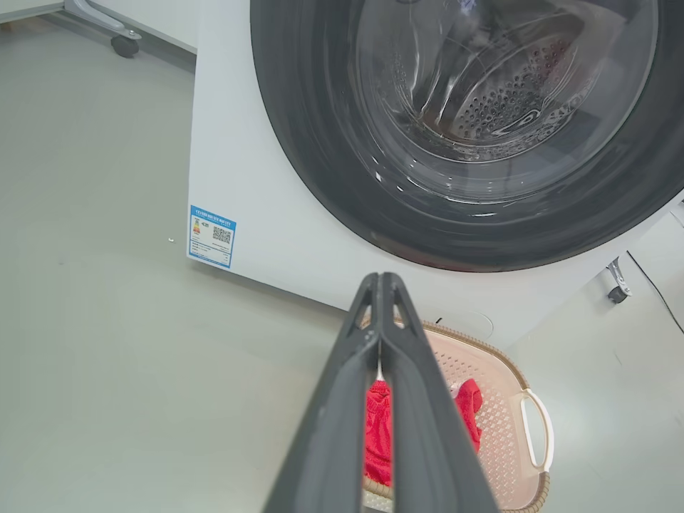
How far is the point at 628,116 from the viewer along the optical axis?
340mm

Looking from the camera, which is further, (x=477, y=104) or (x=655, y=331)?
(x=655, y=331)

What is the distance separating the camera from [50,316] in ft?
1.651

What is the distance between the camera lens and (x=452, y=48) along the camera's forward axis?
378 mm

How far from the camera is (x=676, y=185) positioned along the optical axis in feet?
1.123

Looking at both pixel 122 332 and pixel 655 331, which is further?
pixel 655 331

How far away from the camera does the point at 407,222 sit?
0.443 meters

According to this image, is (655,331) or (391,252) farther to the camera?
(655,331)

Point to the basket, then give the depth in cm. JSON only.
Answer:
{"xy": [496, 428], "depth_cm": 51.3}

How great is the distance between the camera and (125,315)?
1.758 feet

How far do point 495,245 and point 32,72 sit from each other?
1081 millimetres

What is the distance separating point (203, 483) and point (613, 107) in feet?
2.109

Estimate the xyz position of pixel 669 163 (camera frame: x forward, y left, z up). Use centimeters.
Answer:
(33.3, -34.8, 10.1)

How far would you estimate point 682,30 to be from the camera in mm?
277

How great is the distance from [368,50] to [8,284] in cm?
57.7

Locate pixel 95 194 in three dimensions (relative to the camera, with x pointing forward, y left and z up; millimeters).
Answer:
(672, 446, 112)

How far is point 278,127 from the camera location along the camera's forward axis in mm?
402

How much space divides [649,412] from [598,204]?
0.736 meters
